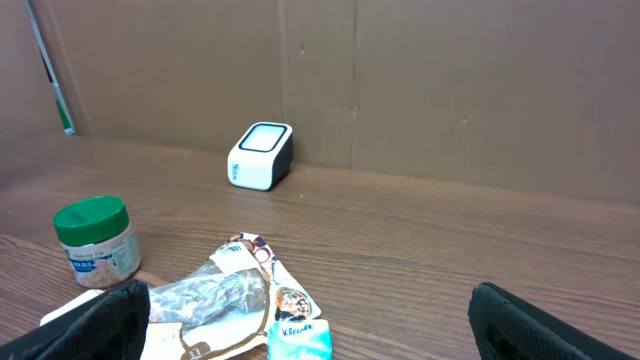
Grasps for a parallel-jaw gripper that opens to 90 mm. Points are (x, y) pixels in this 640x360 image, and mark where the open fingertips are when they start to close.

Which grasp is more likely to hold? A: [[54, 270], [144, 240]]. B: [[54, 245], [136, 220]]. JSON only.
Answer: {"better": "B", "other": "slips"}

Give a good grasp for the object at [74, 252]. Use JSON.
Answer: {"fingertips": [[49, 251], [141, 221]]}

